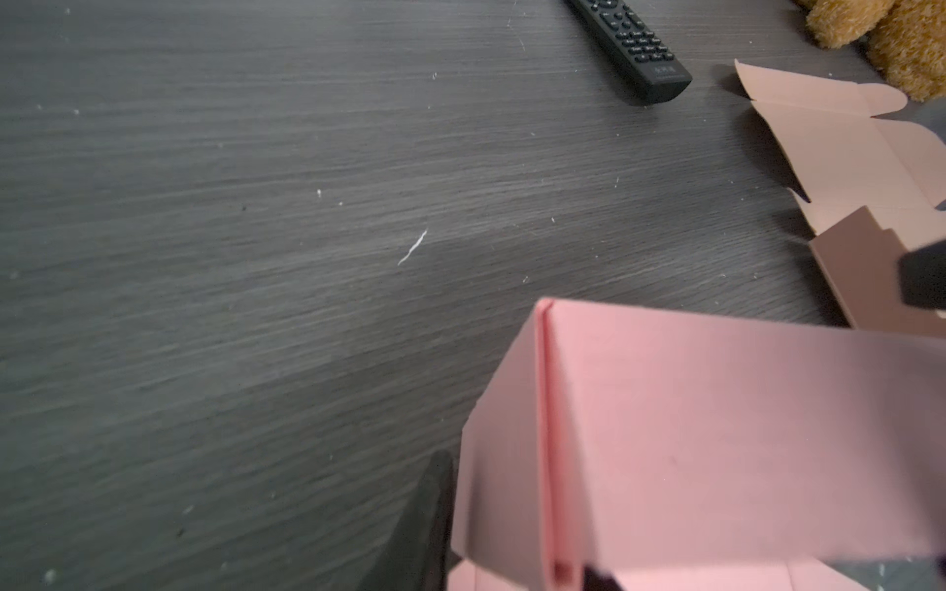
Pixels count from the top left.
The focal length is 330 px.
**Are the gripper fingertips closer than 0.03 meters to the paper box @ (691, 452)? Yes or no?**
No.

